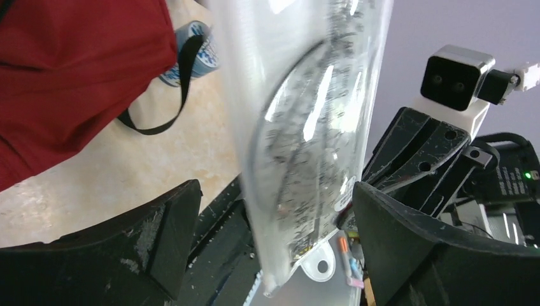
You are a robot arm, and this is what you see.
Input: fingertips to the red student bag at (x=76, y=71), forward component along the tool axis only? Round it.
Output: Approximately 0.09 m
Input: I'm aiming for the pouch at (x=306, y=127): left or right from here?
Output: Right
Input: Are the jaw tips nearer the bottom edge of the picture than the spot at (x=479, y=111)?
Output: Yes
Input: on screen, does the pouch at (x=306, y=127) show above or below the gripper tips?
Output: Above
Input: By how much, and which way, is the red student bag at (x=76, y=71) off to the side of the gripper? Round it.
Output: 0.14 m to the left
